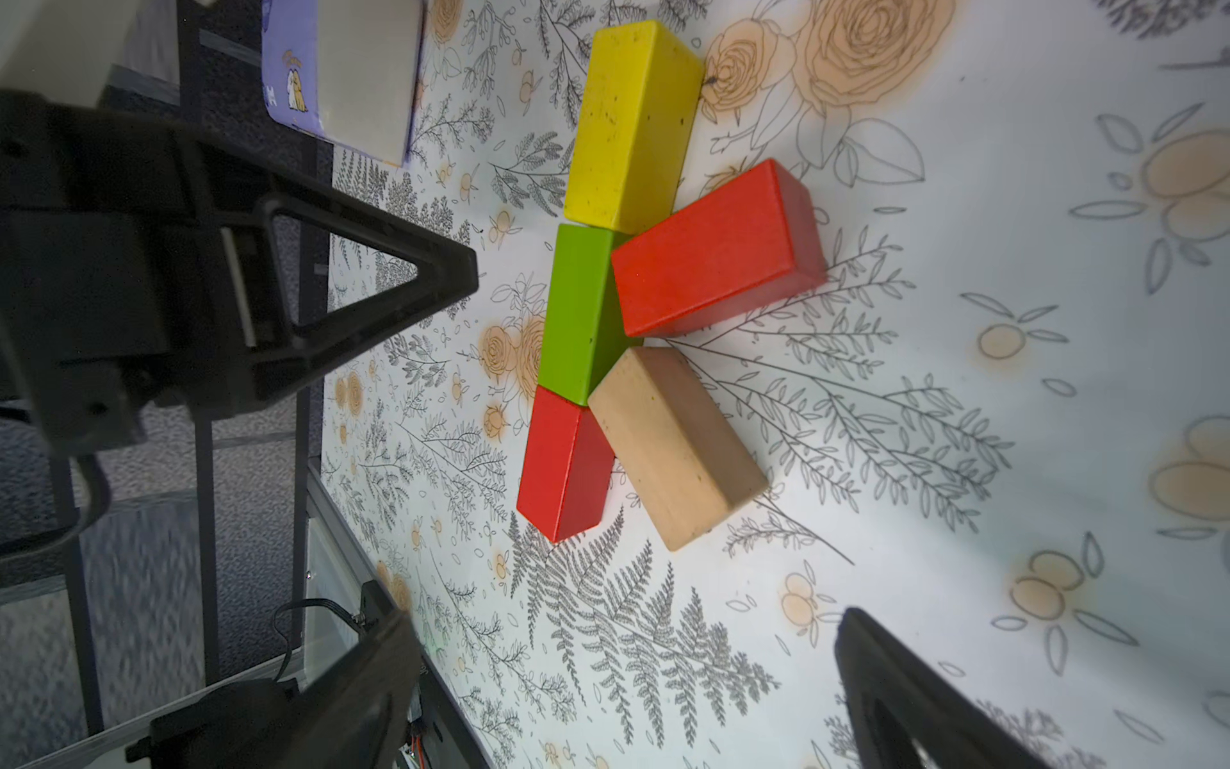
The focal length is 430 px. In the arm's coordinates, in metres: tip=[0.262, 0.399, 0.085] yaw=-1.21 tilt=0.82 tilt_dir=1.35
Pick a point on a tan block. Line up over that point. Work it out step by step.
Tan block: pixel (694, 473)
Going straight down, the gripper lands at: (764, 536)
Offset right in the image ~ -0.010 m
Offset up in the image ~ 0.024 m
Image right, in the arm's axes = (cos(yaw), sin(yaw)) = (cos(-1.21), sin(-1.21)) = (0.353, -0.936)
Image up, in the arm's axes = (-sin(yaw), cos(yaw)) = (0.936, 0.353)
Move = offset right * image right + offset up * image up = -0.010 * (0.353, -0.936) + 0.024 * (0.936, 0.353) = (0.019, 0.018) m
New position = tip + move = (0.262, 0.399) + (0.019, 0.018) = (0.281, 0.417) m
Length of the move = sqrt(0.019**2 + 0.018**2) = 0.026 m
Already lined up (within 0.02 m)? 0.026 >= 0.02, so no
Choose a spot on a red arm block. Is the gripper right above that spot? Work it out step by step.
Red arm block: pixel (570, 457)
Going straight down, the gripper lands at: (764, 536)
Offset right in the image ~ -0.067 m
Offset up in the image ~ 0.020 m
Image right, in the arm's axes = (cos(yaw), sin(yaw)) = (cos(-1.21), sin(-1.21)) = (0.353, -0.936)
Image up, in the arm's axes = (-sin(yaw), cos(yaw)) = (0.936, 0.353)
Move = offset right * image right + offset up * image up = -0.067 * (0.353, -0.936) + 0.020 * (0.936, 0.353) = (-0.005, 0.070) m
New position = tip + move = (0.262, 0.399) + (-0.005, 0.070) = (0.257, 0.469) m
Length of the move = sqrt((-0.005)**2 + 0.070**2) = 0.070 m
Lined up (within 0.02 m)? 0.070 >= 0.02, so no
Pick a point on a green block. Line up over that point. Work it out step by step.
Green block: pixel (587, 343)
Going straight down, the gripper lands at: (764, 536)
Offset right in the image ~ -0.057 m
Offset up in the image ~ 0.062 m
Image right, in the arm's axes = (cos(yaw), sin(yaw)) = (cos(-1.21), sin(-1.21)) = (0.353, -0.936)
Image up, in the arm's axes = (-sin(yaw), cos(yaw)) = (0.936, 0.353)
Move = offset right * image right + offset up * image up = -0.057 * (0.353, -0.936) + 0.062 * (0.936, 0.353) = (0.038, 0.075) m
New position = tip + move = (0.262, 0.399) + (0.038, 0.075) = (0.300, 0.474) m
Length of the move = sqrt(0.038**2 + 0.075**2) = 0.084 m
Already lined up (within 0.02 m)? 0.084 >= 0.02, so no
